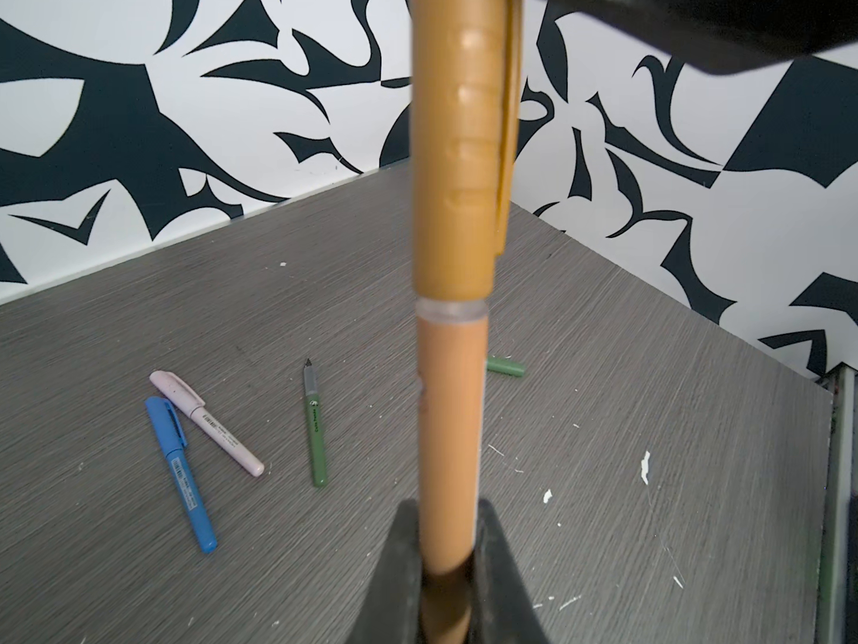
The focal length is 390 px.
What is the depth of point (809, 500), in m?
0.396
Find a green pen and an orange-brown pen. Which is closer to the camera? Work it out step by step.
Green pen: pixel (317, 428), depth ≈ 35.0 cm
Orange-brown pen: pixel (448, 428), depth ≈ 6.5 cm
Comparison: 6.5 < 35.0
Closer: orange-brown pen
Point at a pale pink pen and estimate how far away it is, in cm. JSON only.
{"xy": [205, 422], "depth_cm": 33.7}
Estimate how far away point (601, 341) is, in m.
0.504
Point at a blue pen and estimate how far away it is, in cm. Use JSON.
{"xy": [183, 476], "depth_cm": 30.4}
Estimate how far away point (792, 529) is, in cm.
37.2
